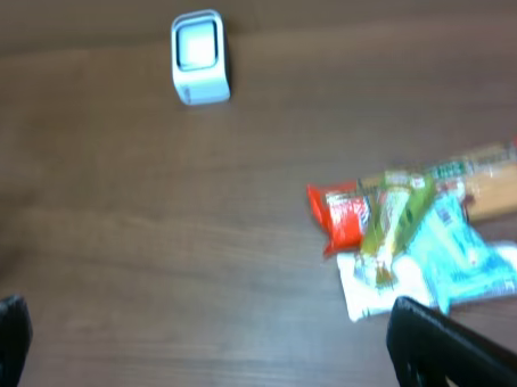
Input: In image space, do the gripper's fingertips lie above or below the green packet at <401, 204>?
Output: below
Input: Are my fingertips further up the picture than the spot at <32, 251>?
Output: no
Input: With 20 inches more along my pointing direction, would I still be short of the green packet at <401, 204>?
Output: no
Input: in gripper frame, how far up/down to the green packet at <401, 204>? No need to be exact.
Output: down by 5 inches
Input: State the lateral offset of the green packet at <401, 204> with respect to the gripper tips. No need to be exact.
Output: right by 8 inches
